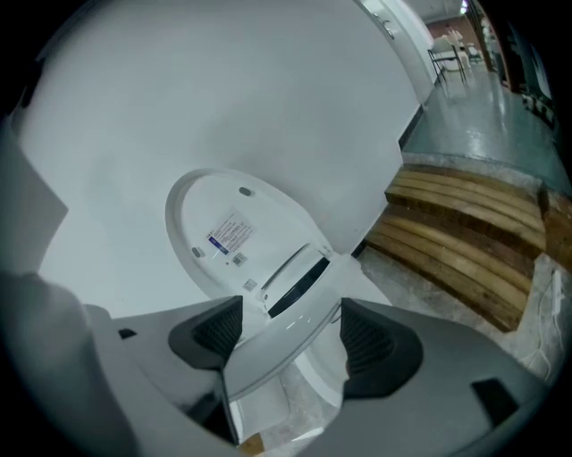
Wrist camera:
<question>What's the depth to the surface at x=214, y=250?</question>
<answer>43.0 centimeters</answer>
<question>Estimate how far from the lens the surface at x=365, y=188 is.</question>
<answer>72.3 centimeters</answer>
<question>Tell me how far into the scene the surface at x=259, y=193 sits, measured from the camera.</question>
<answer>41.1 centimeters</answer>
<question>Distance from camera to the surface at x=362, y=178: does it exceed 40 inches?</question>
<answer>no</answer>
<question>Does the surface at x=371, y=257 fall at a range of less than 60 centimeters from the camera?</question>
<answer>no</answer>
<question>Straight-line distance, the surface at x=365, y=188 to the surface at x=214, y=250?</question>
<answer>83.5 centimeters</answer>
